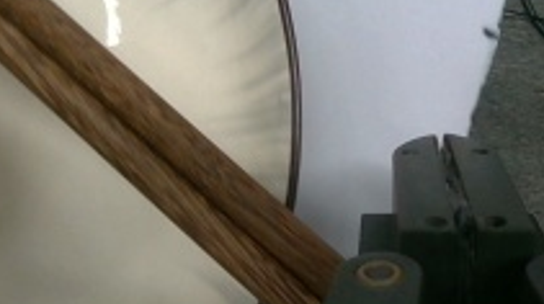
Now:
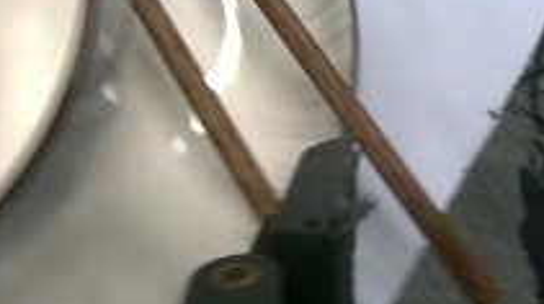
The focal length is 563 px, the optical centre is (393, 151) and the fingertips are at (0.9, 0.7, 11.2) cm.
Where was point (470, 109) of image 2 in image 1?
[465, 36]
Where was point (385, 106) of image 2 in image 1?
[358, 56]
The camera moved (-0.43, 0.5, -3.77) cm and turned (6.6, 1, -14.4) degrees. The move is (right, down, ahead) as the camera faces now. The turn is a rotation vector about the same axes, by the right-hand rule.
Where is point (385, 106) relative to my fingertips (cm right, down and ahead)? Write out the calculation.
Same point in image 1: (358, 56)
Lens distortion: small
Corrected for the turn = (358, 56) rotated by (-6.6, -1, 14.4) degrees = (365, 114)
Parallax in x = 365 − 385 = -20 px
Pixels from centre = 365 − 393 = -28 px
Depth = (focal length × move right − pixels from centre × move ahead) / parallax = (563 × (-0.43) − (-28) × (-3.77)) / (-20) = (-242.09 − 105.56) / (-20) = -347.65 / (-20) = 17.4 cm
Right of the camera = (x − centre x) × depth / focal length = (385 − 393) × 17.4 / 563 = -0.2 cm
Down from the camera = (y − centre y) × depth / focal length = (106 − 151) × 17.4 / 563 = -1.4 cm
From the fingertips = (right, down, depth) − fingertips = (-0.2, -1.4, 17.4) − (0.9, 0.7, 11.2) = (-1.1, -2.1, 6.2) cm
Would the fingertips close on that exact spot? no
